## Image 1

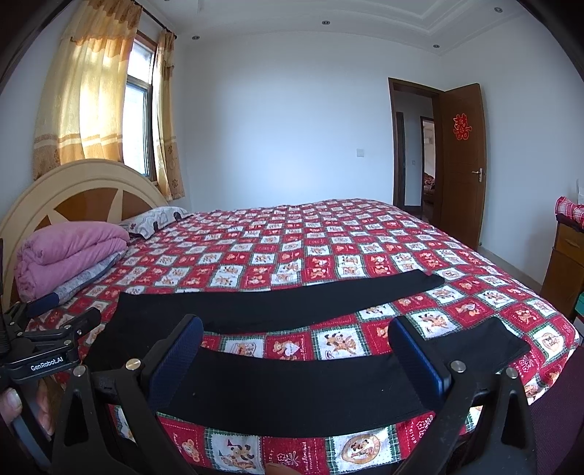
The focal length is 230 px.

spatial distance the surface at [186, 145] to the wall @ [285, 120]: 1.17 meters
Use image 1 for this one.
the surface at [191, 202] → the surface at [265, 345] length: 2.51 meters
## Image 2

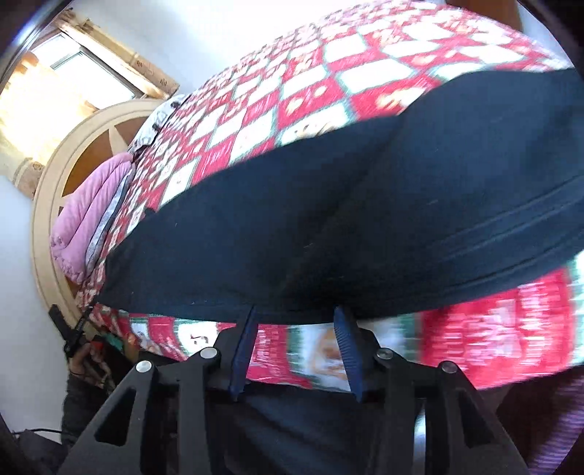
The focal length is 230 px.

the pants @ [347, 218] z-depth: 0.13 meters
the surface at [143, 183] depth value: 0.55 meters
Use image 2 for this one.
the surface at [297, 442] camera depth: 0.16 meters
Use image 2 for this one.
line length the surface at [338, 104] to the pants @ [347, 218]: 0.15 meters
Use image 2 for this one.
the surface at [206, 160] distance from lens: 0.34 meters
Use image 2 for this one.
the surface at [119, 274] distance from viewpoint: 0.36 meters
